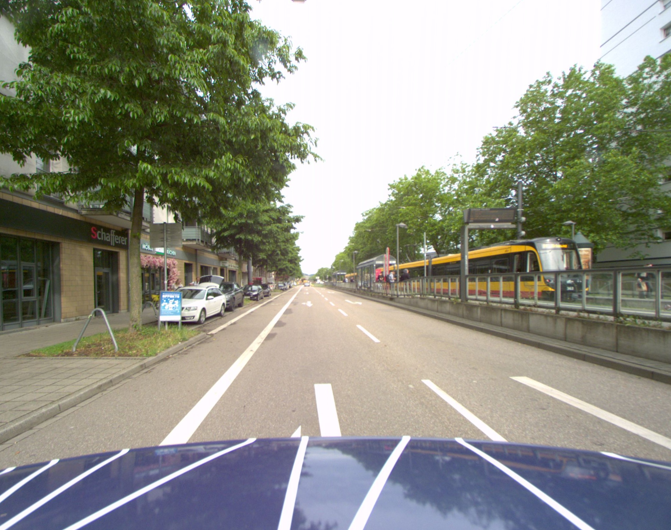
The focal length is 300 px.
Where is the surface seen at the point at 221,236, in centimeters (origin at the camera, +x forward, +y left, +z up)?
(2221, 877, 219)

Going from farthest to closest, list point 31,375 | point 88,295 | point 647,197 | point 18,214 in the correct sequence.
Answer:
1. point 647,197
2. point 88,295
3. point 18,214
4. point 31,375

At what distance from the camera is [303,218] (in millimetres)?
23878

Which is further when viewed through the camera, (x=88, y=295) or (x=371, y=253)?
(x=371, y=253)

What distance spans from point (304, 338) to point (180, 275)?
1499cm

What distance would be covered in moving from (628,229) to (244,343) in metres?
43.8

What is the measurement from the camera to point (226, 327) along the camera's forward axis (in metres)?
11.1

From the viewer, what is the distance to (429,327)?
10287 millimetres

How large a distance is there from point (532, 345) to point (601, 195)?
26.8 meters

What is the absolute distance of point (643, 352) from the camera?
5112 mm

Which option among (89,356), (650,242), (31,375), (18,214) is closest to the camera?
(31,375)

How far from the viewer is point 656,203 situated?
94.7ft

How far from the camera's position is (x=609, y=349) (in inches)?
222

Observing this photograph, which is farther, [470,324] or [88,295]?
[88,295]

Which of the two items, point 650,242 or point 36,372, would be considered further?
point 650,242

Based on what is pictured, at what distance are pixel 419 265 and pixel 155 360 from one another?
27736 millimetres

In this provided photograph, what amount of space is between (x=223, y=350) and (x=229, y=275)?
27709 mm

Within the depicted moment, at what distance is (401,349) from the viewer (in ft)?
23.7

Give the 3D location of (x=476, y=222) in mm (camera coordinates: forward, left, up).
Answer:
(10765, -4638, 1380)

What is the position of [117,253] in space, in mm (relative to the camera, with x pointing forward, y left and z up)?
(13290, 10427, 574)

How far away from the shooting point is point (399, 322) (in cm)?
1156

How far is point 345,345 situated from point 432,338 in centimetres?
254

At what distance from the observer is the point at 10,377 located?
4565 millimetres
